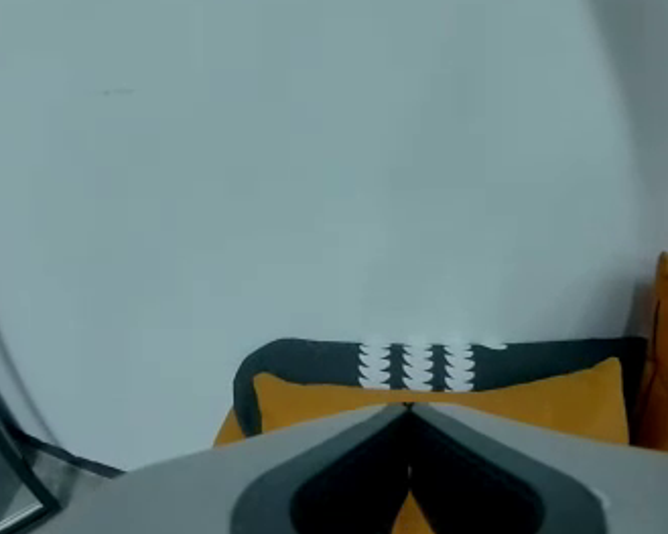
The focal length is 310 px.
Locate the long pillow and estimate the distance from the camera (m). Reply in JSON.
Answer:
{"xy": [532, 405], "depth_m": 0.342}

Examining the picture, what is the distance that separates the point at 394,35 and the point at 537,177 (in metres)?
0.292

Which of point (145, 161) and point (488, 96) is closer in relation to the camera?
point (488, 96)

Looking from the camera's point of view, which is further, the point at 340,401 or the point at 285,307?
the point at 285,307

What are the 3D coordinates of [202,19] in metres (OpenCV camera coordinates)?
(-0.203, -0.335, 0.360)

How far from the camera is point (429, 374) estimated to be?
17.48 inches

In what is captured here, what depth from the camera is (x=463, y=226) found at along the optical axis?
1.392ft

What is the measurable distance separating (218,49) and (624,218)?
70.4 cm

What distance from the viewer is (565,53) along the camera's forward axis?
30.7 centimetres

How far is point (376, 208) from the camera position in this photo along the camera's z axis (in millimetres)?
431

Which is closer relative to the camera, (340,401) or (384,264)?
(340,401)

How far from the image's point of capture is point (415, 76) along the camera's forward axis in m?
0.359

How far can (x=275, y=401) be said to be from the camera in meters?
0.390

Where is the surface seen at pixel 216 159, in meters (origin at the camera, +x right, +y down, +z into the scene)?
(-0.171, -0.150, 0.430)

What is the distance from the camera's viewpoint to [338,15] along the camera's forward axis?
0.342 metres

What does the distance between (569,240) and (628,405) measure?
0.361 meters

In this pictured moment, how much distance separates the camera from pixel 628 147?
0.335 metres

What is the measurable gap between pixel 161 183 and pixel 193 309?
0.208m
